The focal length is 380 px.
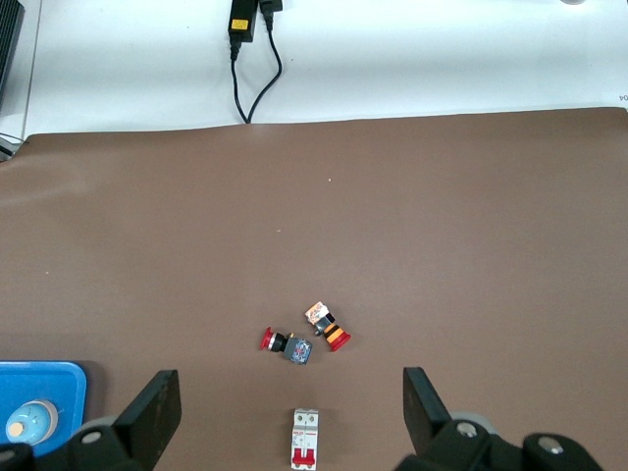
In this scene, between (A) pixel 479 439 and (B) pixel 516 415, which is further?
(B) pixel 516 415

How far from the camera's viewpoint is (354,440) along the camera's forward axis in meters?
0.59

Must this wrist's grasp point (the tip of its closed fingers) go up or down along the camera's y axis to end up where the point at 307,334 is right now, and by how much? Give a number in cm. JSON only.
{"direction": "down", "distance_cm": 9.9}

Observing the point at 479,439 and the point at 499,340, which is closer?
the point at 479,439

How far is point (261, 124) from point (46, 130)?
41.2cm

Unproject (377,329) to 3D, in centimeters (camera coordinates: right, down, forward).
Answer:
(10.0, 15.1, 62.3)

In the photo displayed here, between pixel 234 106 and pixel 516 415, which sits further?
pixel 234 106

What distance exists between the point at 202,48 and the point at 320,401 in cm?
69.1

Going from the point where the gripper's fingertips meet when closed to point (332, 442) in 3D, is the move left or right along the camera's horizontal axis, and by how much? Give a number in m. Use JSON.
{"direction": "right", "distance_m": 0.036}

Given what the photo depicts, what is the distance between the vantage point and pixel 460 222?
65.7cm

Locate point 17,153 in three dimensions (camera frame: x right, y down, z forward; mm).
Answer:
(-553, -154, 695)

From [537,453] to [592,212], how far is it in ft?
2.35

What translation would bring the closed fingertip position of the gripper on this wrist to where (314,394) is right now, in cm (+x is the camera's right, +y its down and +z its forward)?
(0.8, 19.2, 43.9)

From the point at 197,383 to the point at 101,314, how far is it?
0.20m

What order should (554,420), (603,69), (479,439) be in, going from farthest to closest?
(603,69) > (554,420) > (479,439)

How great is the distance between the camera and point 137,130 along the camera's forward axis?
0.71 metres

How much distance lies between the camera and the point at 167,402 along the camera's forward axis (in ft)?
0.45

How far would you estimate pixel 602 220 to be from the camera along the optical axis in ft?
2.15

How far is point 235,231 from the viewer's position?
0.66 metres

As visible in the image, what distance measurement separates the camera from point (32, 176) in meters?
0.69

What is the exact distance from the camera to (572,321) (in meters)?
0.62

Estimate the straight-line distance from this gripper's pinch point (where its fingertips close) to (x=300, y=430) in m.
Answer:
0.43

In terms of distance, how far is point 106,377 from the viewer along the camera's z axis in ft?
2.01

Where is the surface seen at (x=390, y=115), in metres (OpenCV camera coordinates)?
(0.138, -0.227, 0.708)

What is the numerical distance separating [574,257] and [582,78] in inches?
13.85

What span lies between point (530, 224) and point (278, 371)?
497 millimetres

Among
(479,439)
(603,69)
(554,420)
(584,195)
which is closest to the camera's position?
(479,439)
